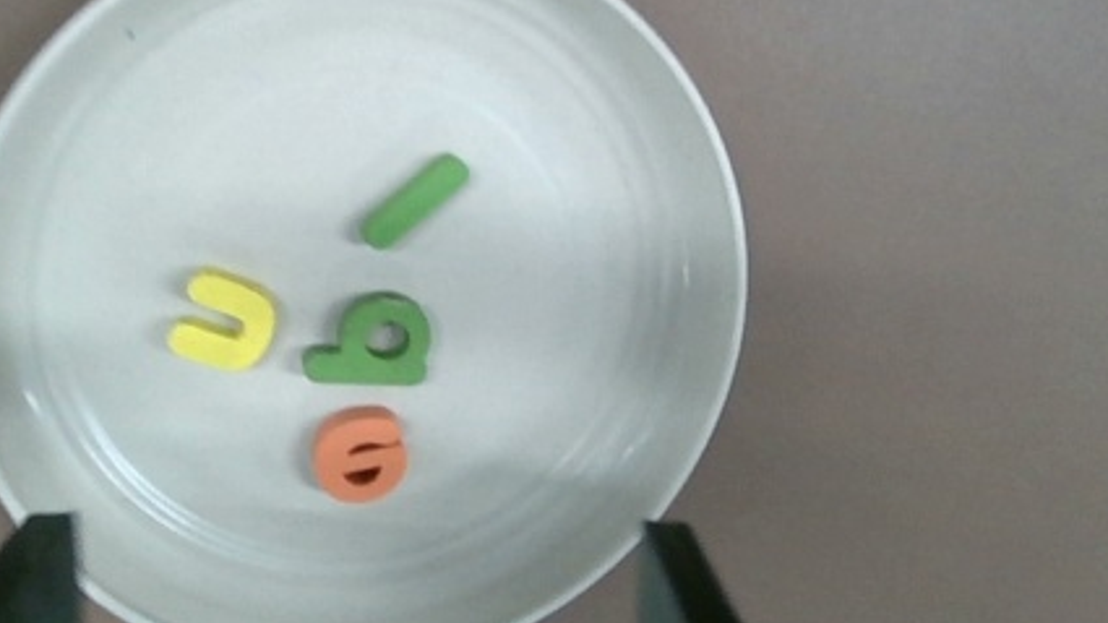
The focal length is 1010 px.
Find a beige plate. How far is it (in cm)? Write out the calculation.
Position in the image: (87, 100)
Edge pixels: (76, 18), (619, 562)
Size in the image = sqrt((619 - 76)^2 + (562 - 18)^2) = 769 px
Physical size: about 20.0 cm
Depth = focal length * physical size / size in the image = 1010 * 20.0 / 769 = 26.3 cm
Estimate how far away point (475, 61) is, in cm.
26.1
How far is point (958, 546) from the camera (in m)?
0.326
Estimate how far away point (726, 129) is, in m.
0.285
